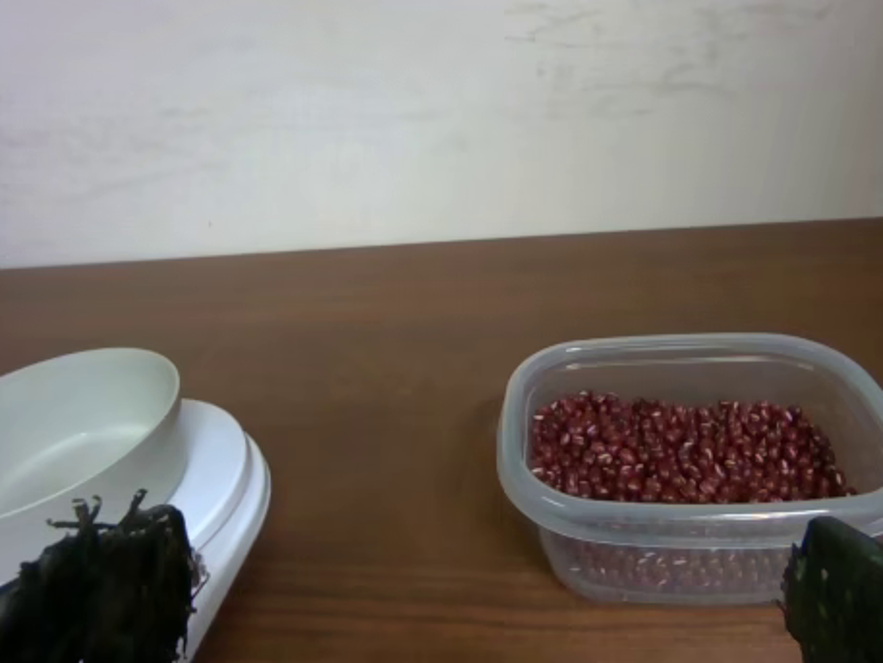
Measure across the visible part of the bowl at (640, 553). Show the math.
True size ≈ 12.1 cm
Edges: (710, 335), (710, 604)
Size in the image = 604 - 335 = 269 px
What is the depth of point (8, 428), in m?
0.31
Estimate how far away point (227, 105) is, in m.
0.58
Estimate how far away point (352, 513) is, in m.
0.33
